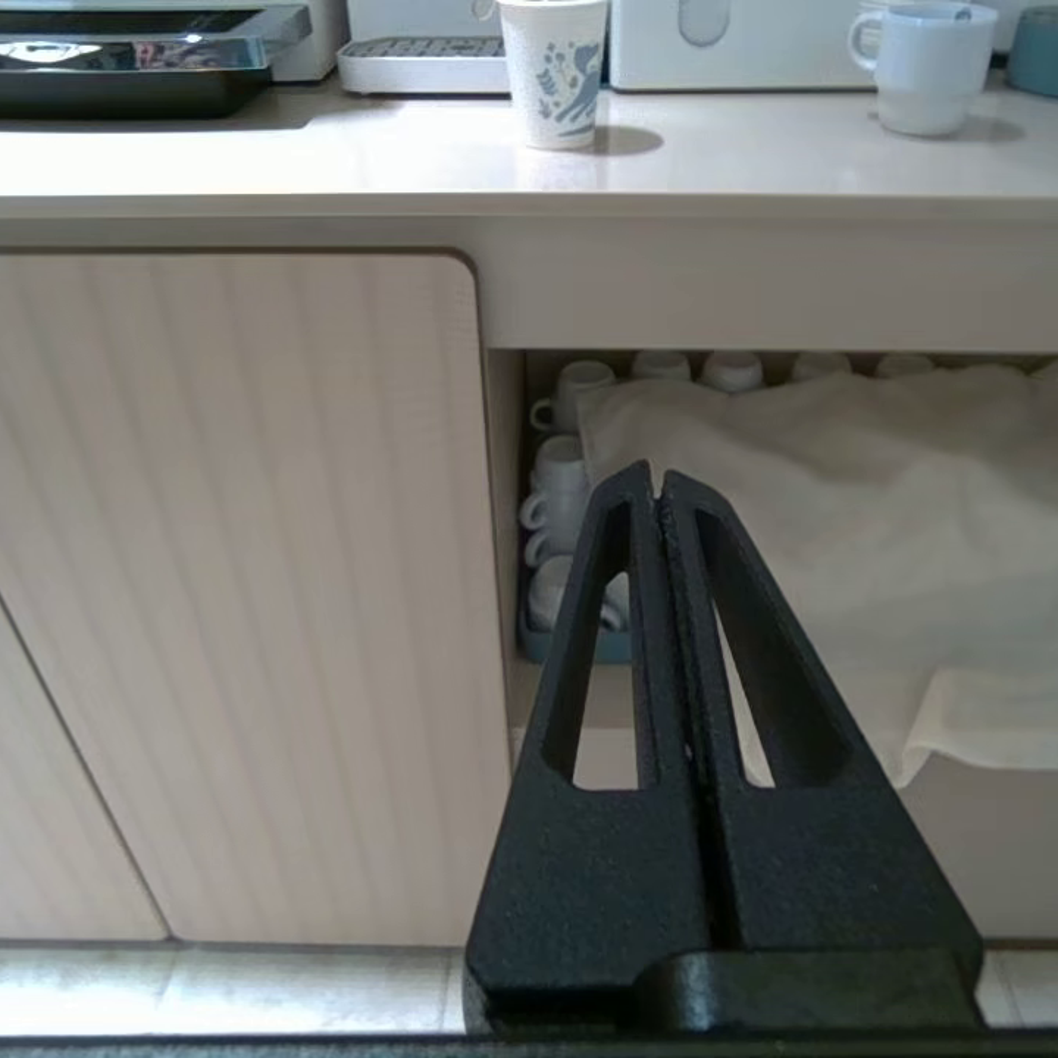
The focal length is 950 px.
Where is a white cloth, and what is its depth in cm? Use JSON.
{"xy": [1052, 538], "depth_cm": 84.9}
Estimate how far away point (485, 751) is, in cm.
88.0
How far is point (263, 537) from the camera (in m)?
0.734
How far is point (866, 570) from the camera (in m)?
0.876
